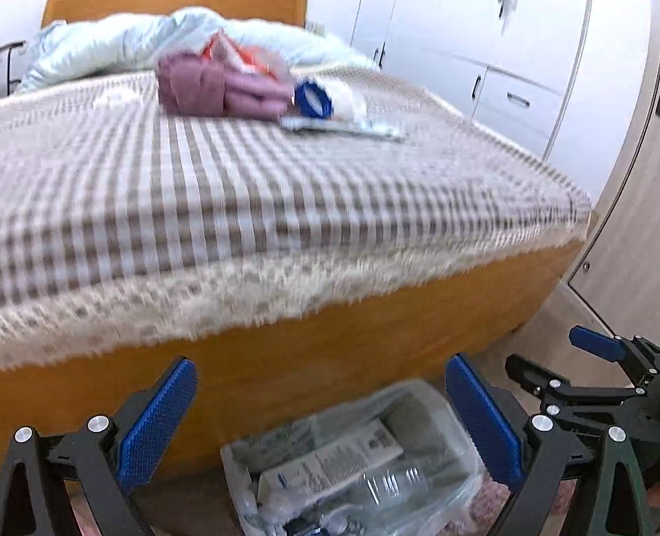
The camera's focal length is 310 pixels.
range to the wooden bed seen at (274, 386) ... 23.6 centimetres
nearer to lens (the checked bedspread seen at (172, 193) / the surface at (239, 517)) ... the checked bedspread seen at (172, 193)
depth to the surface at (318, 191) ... 17.5 centimetres
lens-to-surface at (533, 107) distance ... 98.6 centimetres
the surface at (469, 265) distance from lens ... 25.7 centimetres
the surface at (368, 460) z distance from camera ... 37.7 centimetres
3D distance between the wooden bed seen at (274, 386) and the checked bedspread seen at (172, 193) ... 16.8 centimetres
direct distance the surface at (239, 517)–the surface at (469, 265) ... 33.3 centimetres
